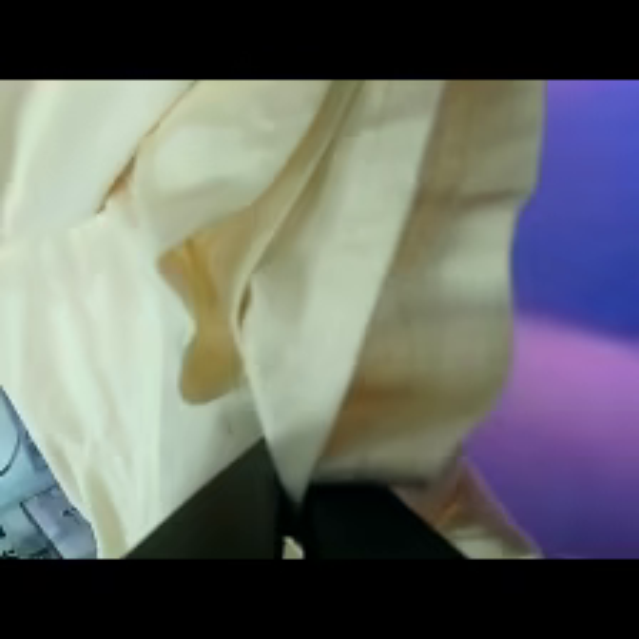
Operator: Range to the point at (195, 537)?
Robot: Approx. 105mm.
Operator: How far is it from the point at (326, 526) over to the point at (229, 494)?
Robot: Approx. 20mm.
Operator: What is the Euclidean distance between the point at (395, 537) and the point at (178, 532)?
Robot: Approx. 35mm.
Operator: From this vantage point, how far off is the point at (175, 520)?
Robot: Approx. 111mm.
Operator: For this image, is the point at (326, 526) less than 50mm away from the camera? Reply YES or NO.
Robot: NO.
Operator: Depth estimate for the point at (395, 537), please.
Robot: Approx. 105mm.
Operator: Could you estimate how far the point at (229, 494) is from the camera?
Robot: Approx. 121mm.
